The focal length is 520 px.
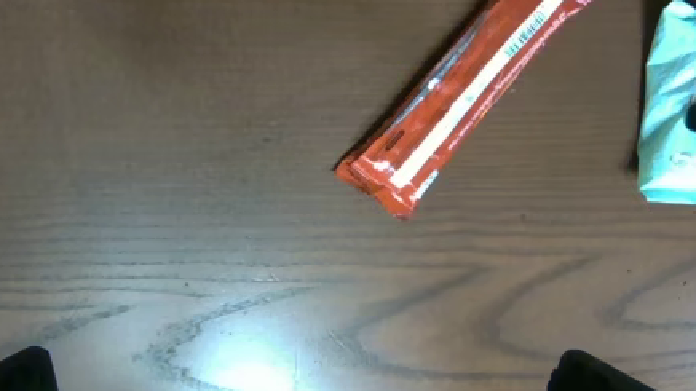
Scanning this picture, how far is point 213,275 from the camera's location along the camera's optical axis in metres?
0.291

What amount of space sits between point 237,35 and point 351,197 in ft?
0.371

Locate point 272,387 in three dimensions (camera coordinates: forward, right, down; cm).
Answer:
(31.0, -4.6, 11.6)

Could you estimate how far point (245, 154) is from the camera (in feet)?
0.950

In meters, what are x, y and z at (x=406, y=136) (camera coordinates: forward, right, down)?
(0.300, 0.032, -0.034)

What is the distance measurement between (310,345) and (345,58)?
17.2 cm

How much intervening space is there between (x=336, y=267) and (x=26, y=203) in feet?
0.576

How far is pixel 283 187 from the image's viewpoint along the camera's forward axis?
0.298 m

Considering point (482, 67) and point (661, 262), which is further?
point (661, 262)

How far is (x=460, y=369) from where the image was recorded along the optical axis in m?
0.348

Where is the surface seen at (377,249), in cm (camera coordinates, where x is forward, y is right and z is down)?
(32.1, 1.7, 3.3)

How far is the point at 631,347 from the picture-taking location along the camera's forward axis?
38.8cm

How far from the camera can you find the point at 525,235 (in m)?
0.351

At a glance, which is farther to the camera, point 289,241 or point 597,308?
point 597,308

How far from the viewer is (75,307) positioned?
0.270 metres

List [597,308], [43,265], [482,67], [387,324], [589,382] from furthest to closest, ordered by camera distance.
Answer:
[597,308], [387,324], [482,67], [43,265], [589,382]

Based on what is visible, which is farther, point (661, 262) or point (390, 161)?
point (661, 262)

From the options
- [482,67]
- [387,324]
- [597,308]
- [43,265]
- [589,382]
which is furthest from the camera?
[597,308]

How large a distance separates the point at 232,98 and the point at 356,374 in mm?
185

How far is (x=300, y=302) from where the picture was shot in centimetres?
30.9

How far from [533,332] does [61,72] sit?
0.332 meters

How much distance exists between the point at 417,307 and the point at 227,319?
119 millimetres

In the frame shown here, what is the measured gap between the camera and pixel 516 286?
35.3cm
